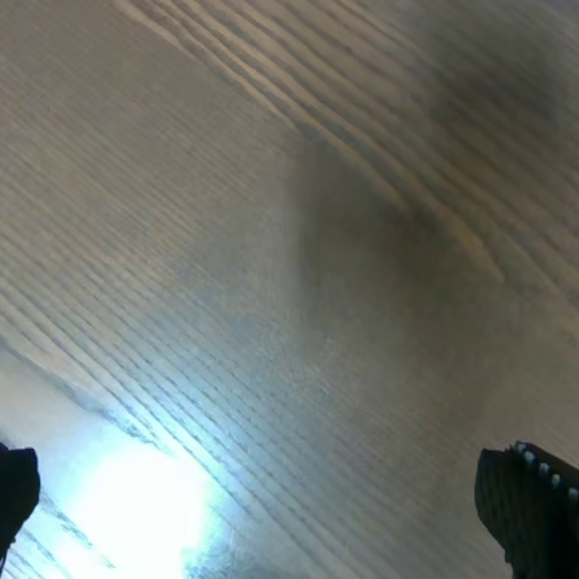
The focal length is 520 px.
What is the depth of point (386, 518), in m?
0.274
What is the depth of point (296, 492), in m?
0.277
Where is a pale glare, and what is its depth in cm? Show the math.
Position in the image: (135, 507)
Endpoints: (69, 512), (206, 512)
Span in pixels = 206 − 69 = 137 px
Real span ≈ 7.5 cm
Distance from the camera = focal length × real span ÷ span in pixels = 520 × 7.5 ÷ 137 = 28.5 cm
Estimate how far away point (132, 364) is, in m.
0.285
